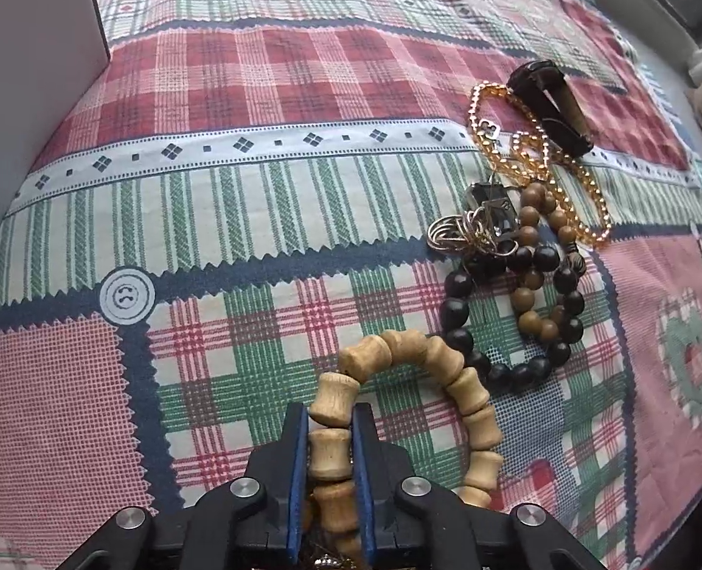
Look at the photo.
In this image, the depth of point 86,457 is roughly 10.4 cm.
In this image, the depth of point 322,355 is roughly 14.0 cm.
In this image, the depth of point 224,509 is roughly 6.5 cm.
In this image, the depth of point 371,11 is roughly 21.8 cm.
